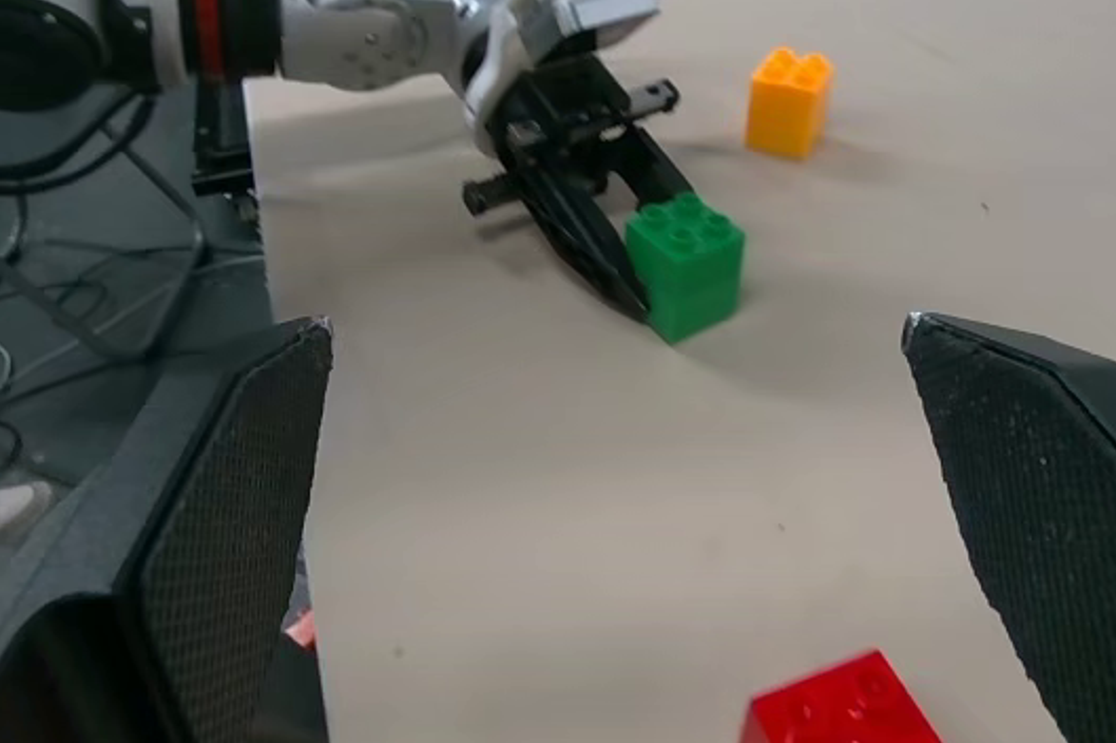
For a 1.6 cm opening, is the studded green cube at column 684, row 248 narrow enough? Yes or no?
No.
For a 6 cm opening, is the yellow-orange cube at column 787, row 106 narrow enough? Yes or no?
Yes.
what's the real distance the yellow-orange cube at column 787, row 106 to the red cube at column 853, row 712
Estimated: 26.5 cm.
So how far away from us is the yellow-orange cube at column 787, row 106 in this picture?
Looks like 37.0 cm.
